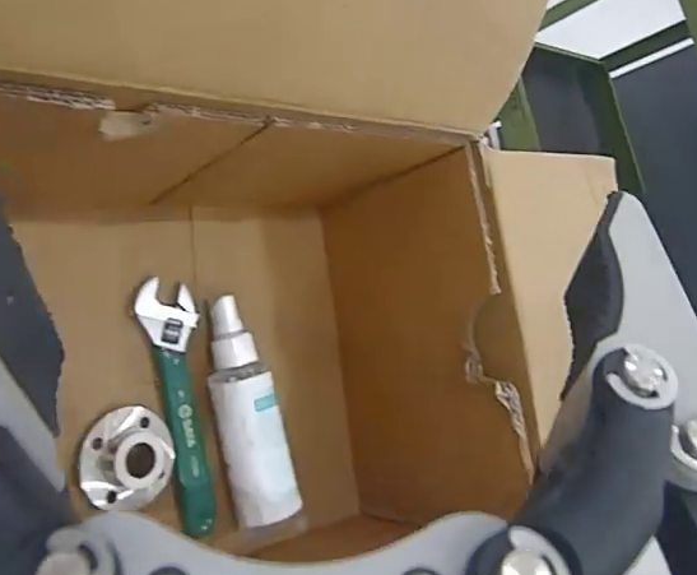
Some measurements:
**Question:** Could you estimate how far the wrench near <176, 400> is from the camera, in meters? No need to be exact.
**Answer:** ~0.37 m

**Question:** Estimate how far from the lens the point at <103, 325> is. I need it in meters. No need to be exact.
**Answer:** ~0.36 m

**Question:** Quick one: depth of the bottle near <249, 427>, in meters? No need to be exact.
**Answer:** ~0.37 m

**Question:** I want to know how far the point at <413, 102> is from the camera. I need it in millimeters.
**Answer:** ~314 mm

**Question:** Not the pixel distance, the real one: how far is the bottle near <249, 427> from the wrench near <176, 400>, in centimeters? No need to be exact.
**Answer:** ~5 cm

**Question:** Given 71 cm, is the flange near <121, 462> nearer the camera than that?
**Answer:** yes

